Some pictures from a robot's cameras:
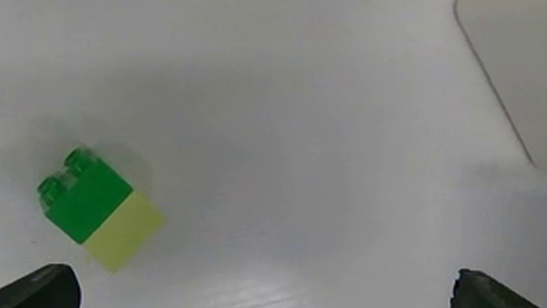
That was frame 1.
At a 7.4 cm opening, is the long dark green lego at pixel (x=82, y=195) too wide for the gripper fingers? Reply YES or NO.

NO

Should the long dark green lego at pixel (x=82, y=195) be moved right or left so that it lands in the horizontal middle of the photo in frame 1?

right

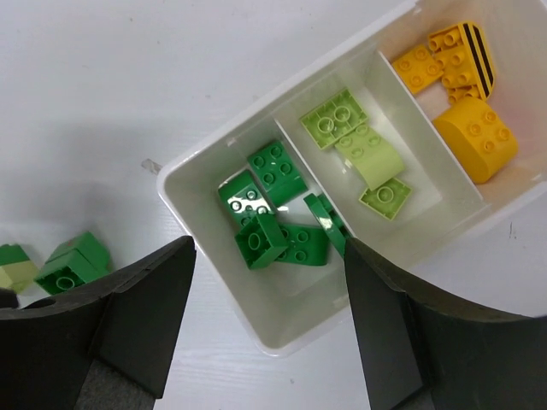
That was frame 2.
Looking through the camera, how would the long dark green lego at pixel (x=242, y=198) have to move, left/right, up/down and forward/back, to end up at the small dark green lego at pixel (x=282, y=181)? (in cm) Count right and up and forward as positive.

(3.3, 1.4, -0.1)

